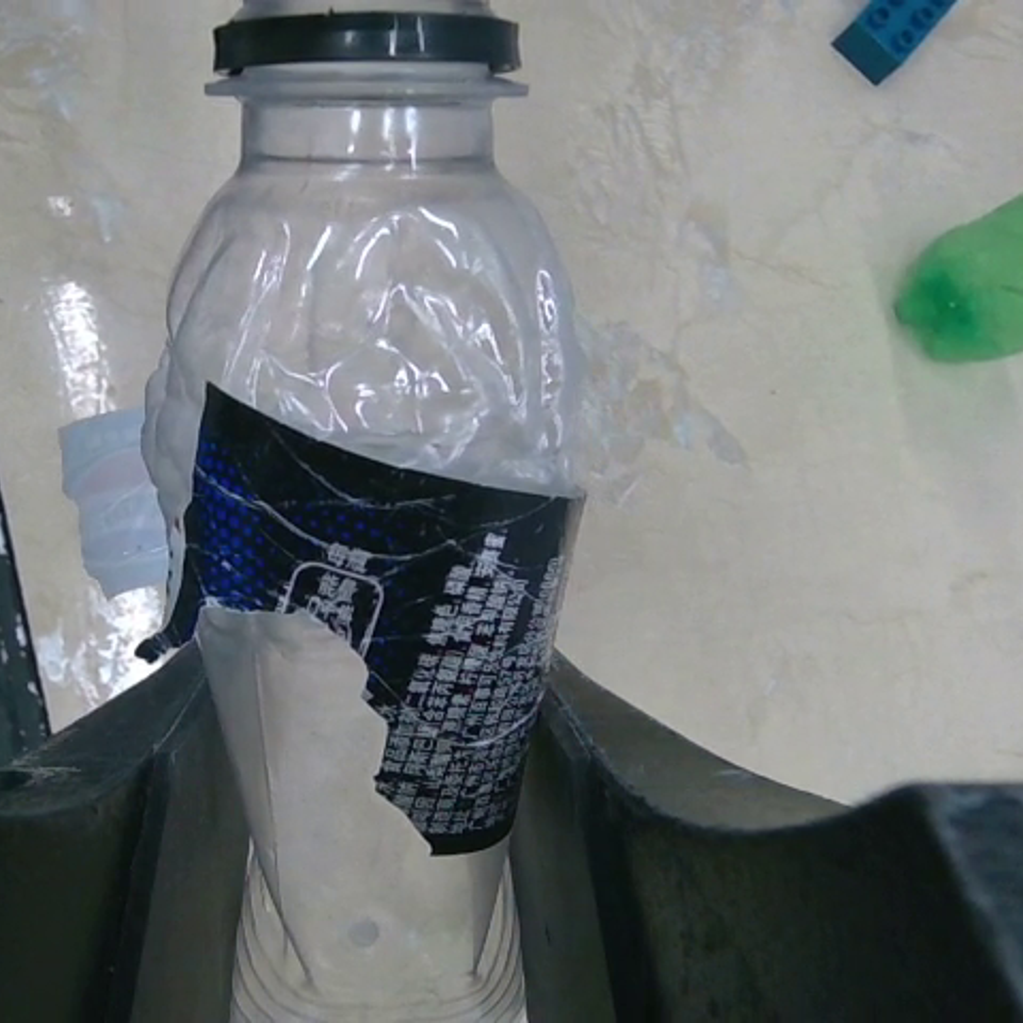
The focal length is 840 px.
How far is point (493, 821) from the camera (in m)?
0.092
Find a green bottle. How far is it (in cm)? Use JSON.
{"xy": [975, 303], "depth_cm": 36.6}
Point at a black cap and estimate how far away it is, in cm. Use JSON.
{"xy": [301, 37], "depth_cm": 7.3}
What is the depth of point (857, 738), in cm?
39.6
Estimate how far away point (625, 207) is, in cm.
39.9
